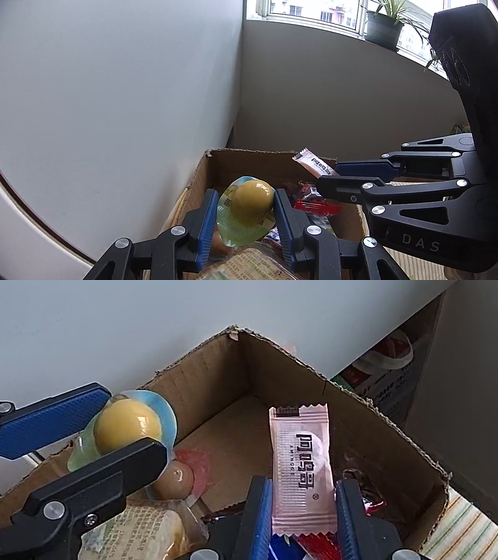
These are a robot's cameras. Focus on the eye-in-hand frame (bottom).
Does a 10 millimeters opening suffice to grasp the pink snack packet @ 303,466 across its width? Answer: nope
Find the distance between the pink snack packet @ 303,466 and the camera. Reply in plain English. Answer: Somewhere near 125 millimeters.
